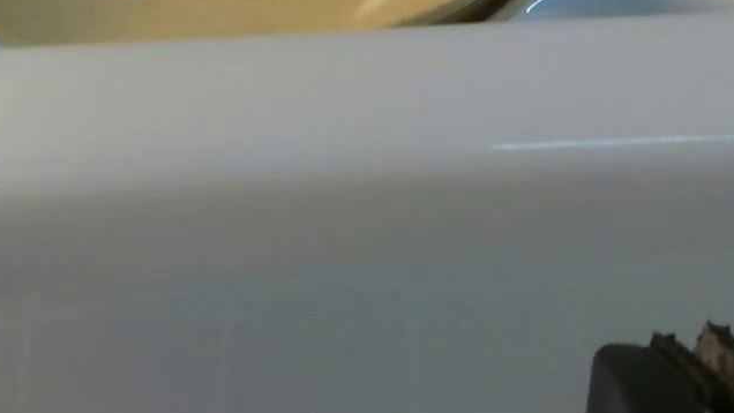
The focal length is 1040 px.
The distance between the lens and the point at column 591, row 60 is 0.147 m.
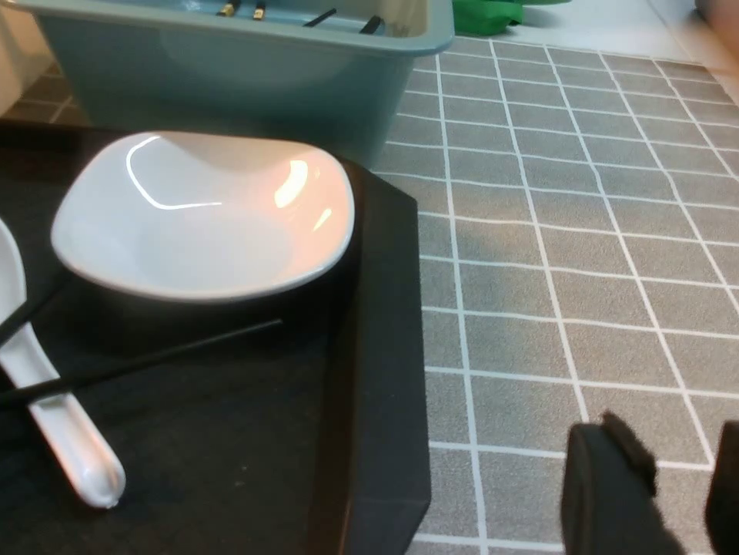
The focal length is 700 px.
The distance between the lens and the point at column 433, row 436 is 0.289 m.
